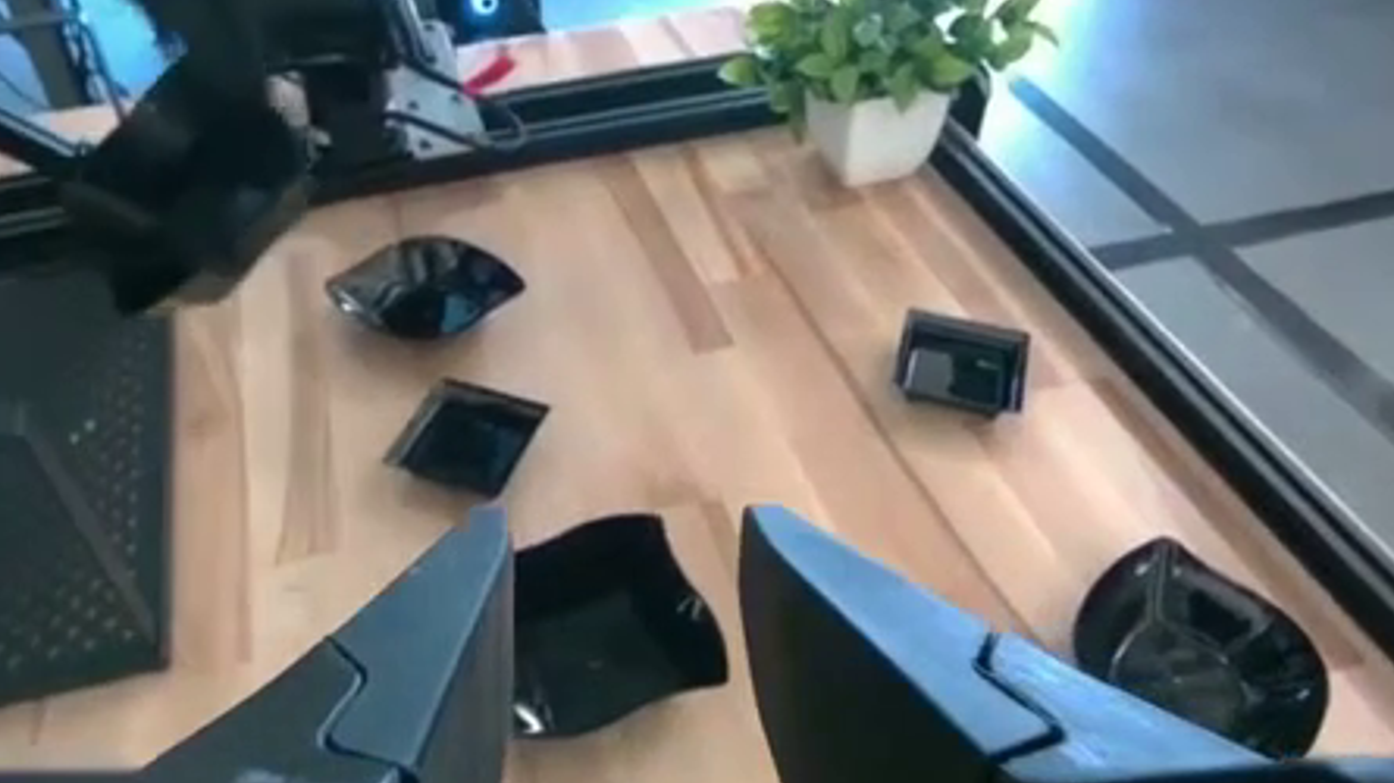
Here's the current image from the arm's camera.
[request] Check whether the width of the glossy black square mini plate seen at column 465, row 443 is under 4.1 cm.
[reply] No.
